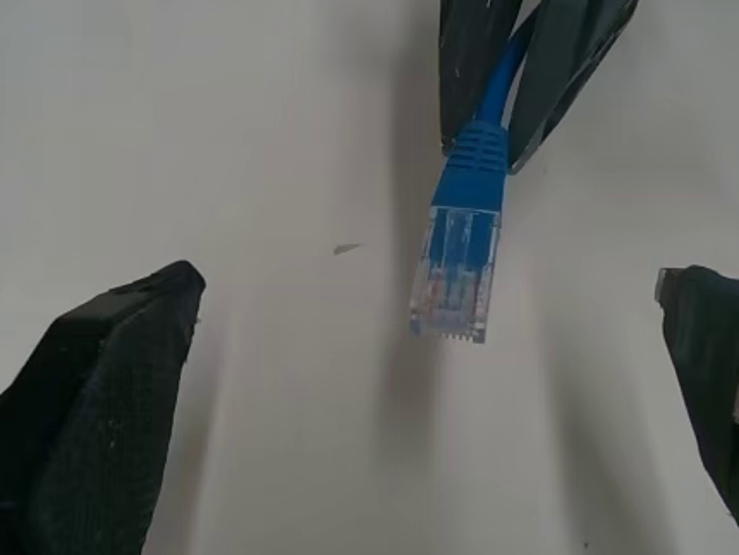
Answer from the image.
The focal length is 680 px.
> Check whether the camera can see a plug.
Yes
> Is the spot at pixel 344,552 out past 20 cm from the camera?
No
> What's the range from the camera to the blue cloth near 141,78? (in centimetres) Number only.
Not found
